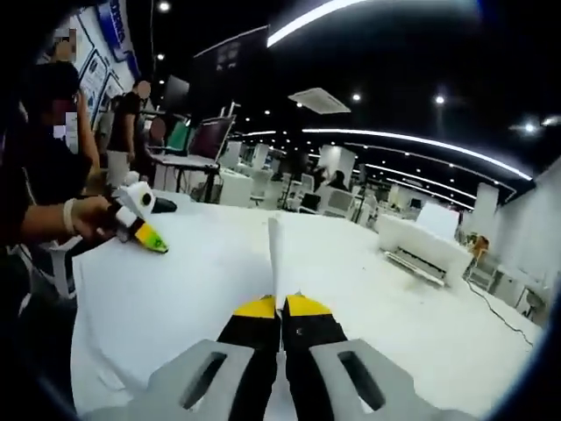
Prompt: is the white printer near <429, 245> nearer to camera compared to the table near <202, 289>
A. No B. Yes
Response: A. No

